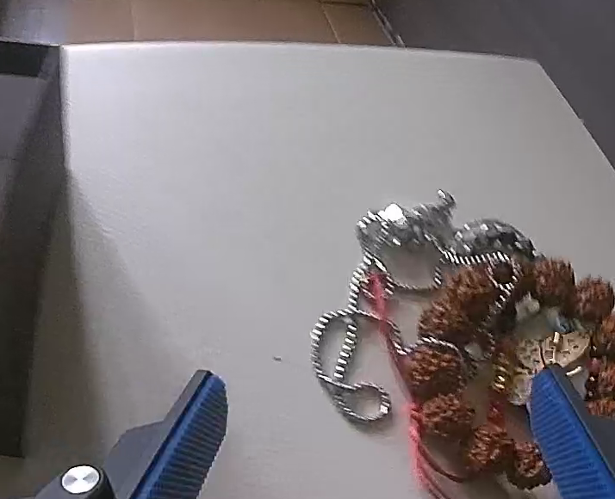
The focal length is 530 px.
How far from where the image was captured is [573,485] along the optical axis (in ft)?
0.262

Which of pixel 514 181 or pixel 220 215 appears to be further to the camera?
pixel 514 181

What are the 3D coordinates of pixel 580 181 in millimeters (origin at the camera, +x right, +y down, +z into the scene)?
(159, -40, 279)

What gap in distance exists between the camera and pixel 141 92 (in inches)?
8.97

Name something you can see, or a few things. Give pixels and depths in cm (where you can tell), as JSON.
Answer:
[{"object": "white table", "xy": [244, 178], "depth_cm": 21.7}, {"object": "black box", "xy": [37, 247], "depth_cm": 15.7}, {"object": "silver chain", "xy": [319, 341]}]

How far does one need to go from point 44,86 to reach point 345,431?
0.475ft

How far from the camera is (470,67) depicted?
1.017ft

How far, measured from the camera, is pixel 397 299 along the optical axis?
20.6 cm

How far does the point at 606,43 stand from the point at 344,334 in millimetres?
666

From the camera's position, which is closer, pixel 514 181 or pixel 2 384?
pixel 2 384

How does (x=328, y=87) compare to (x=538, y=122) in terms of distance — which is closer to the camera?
(x=328, y=87)

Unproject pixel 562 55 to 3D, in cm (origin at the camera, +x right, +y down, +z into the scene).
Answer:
(38.0, -29.6, 69.5)

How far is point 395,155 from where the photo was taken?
249mm

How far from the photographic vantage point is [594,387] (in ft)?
0.530

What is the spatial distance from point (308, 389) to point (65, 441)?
83mm

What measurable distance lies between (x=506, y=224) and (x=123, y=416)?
185 mm

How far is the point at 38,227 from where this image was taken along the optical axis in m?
0.156

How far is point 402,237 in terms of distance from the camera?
0.719 feet
